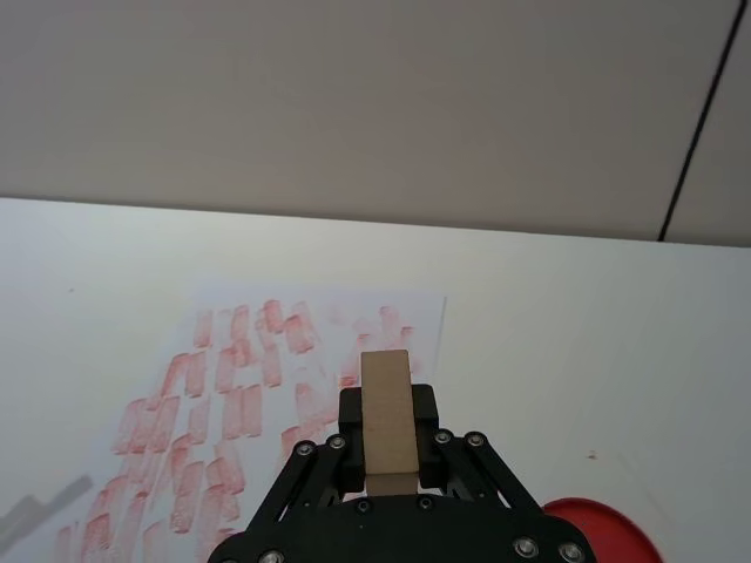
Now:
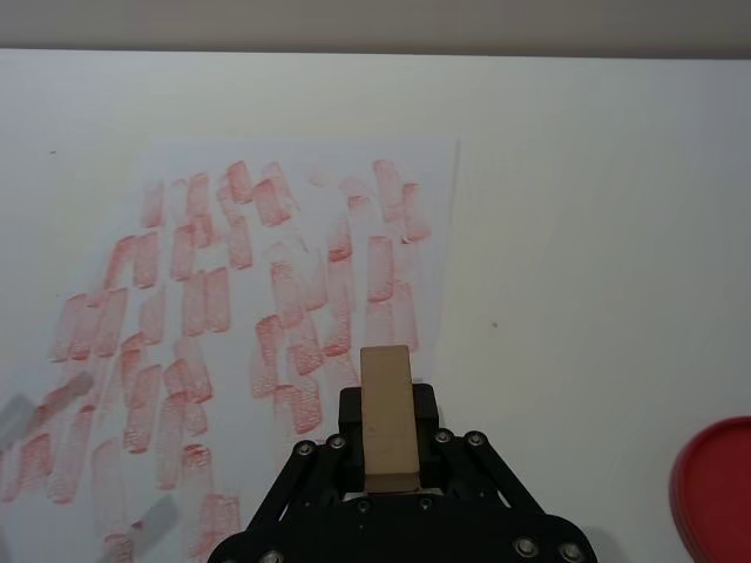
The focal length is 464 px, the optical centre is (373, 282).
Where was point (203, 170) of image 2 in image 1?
[245, 304]
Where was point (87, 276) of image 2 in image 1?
[147, 384]
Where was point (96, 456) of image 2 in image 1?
[147, 535]
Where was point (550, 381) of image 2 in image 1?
hidden
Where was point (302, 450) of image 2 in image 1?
on the gripper
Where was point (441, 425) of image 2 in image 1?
hidden
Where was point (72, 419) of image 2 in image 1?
[128, 502]
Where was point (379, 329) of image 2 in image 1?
hidden
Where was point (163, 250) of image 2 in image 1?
[210, 367]
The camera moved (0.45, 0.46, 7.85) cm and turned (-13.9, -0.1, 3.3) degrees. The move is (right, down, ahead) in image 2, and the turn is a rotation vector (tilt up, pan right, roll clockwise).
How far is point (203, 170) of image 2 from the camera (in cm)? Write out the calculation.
In image 1: (245, 304)
Lens distortion: small
Without the rotation = (245, 304) rotated by (13.9, 0.1, -3.3) degrees = (242, 198)
Disparity in x = 242 - 203 = 39 px
Pixels from centre = 242 - 373 = -131 px
Depth = (focal length × move right - pixels from centre × move ahead) / disparity = (464 × 0.45 - (-131) × 7.85) / 39 = (208.8 - (-1028.35)) / 39 = 1237.15 / 39 = 31.7 cm
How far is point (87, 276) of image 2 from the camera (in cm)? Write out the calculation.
In image 1: (147, 384)
Lens distortion: small
Without the rotation = (147, 384) rotated by (13.9, 0.1, -3.3) degrees = (157, 282)
Disparity in x = 157 - 87 = 70 px
Pixels from centre = 157 - 373 = -216 px
Depth = (focal length × move right - pixels from centre × move ahead) / disparity = (464 × 0.45 - (-216) × 7.85) / 70 = (208.8 - (-1695.6)) / 70 = 1904.4 / 70 = 27.2 cm
